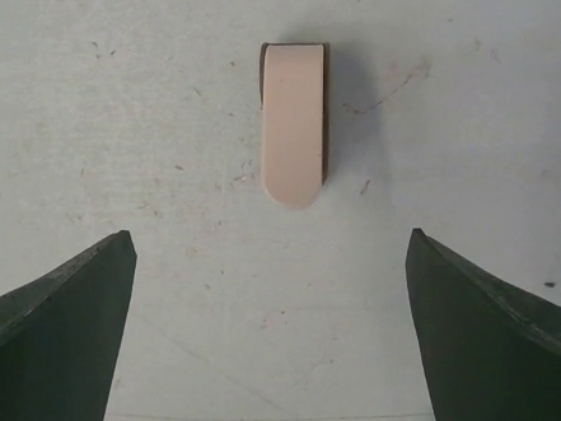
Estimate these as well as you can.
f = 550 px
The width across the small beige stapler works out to 23 mm.
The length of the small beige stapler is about 62 mm.
